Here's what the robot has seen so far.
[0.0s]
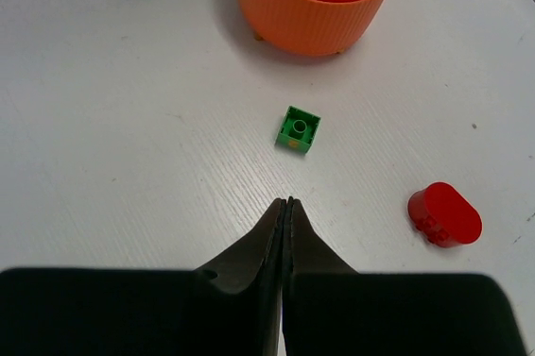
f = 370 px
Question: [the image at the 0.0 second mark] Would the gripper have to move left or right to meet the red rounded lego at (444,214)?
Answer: right

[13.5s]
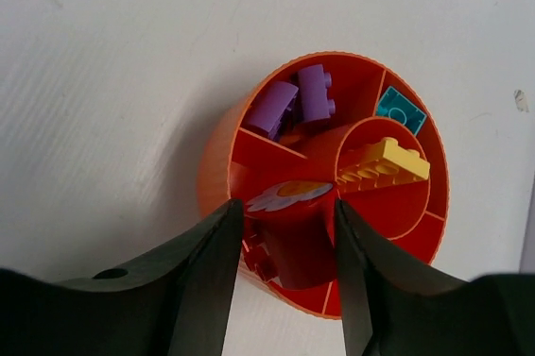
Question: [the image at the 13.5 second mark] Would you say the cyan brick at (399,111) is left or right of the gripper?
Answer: right

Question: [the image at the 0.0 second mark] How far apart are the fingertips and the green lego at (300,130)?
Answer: 21.1 cm

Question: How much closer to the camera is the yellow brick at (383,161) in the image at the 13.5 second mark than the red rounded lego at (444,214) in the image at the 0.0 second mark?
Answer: 14.5 cm

